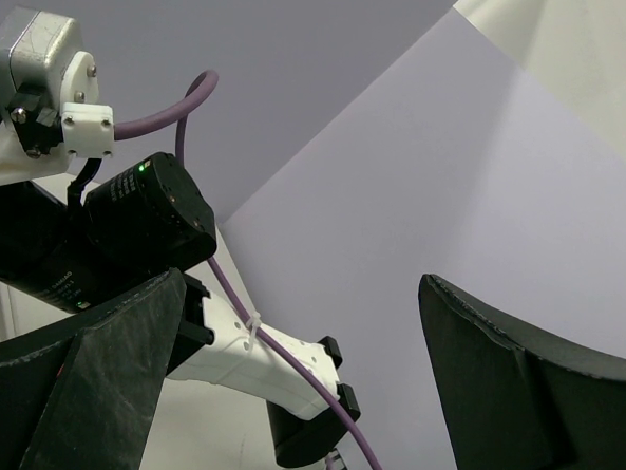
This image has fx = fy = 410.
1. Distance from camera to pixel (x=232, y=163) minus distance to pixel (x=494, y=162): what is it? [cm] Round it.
17 centimeters
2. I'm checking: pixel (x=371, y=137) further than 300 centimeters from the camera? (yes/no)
no
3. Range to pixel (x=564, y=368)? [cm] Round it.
7 centimeters
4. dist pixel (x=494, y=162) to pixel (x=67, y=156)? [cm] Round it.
90 centimeters
